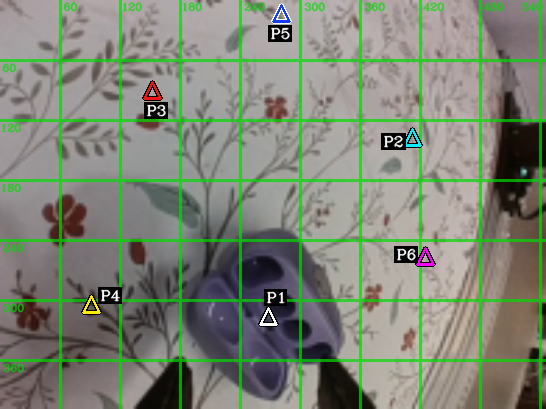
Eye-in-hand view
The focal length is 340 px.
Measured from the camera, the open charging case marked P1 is 4.9 inches away.
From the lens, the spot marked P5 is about 6.3 inches away.
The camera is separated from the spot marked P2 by 8.9 inches.
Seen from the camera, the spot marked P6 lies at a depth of 9.1 inches.
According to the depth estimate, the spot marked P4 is 4.1 inches from the camera.
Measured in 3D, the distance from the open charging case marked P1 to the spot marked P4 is 2.6 inches.
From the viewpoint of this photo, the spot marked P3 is 4.8 inches away.
